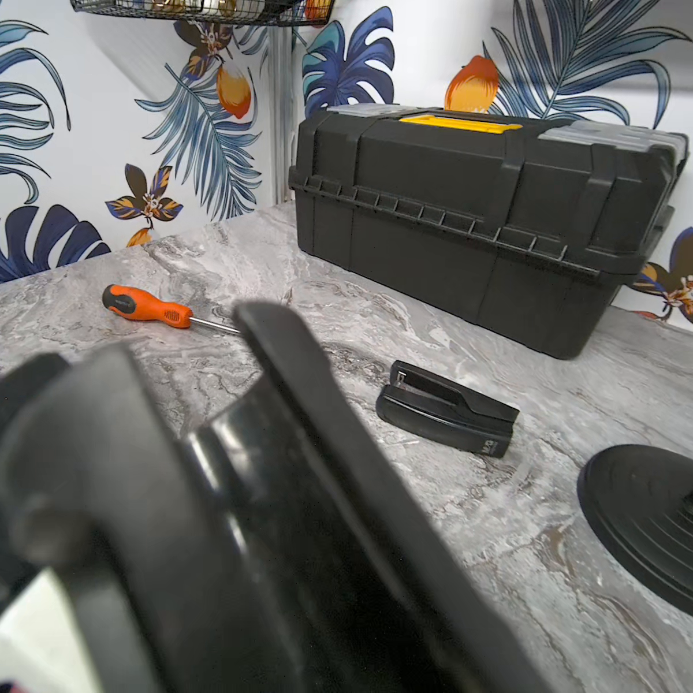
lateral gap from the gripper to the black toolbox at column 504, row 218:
Right: 20 cm.
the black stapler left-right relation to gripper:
Right.
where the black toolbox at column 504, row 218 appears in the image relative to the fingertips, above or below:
Above.
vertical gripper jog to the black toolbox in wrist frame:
Up: 2 cm.
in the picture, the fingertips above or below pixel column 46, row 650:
Above.
